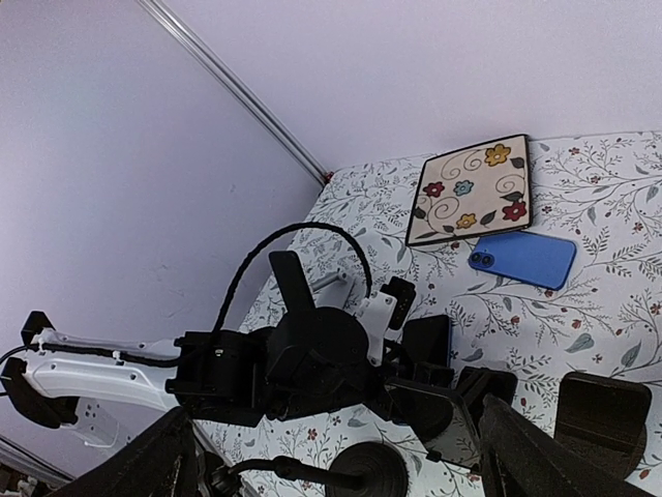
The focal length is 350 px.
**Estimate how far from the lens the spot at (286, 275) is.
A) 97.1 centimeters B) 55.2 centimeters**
B

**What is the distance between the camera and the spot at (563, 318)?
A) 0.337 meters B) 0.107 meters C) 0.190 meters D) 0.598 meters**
A

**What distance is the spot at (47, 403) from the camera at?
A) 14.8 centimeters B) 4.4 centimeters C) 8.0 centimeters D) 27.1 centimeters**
D

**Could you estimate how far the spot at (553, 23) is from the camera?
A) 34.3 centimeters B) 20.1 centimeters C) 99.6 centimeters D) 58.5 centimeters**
A

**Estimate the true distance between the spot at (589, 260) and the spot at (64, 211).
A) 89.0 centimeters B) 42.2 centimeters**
A

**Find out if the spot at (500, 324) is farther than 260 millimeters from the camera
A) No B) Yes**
B

